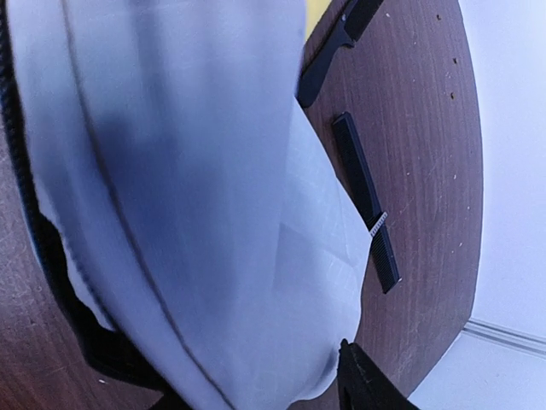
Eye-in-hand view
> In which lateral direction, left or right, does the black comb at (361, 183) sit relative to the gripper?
right
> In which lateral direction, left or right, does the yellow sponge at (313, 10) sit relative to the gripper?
right
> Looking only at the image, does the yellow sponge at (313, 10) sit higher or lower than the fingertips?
Higher
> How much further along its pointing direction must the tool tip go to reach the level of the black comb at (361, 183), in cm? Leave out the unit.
13.9
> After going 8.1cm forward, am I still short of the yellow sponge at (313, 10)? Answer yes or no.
Yes
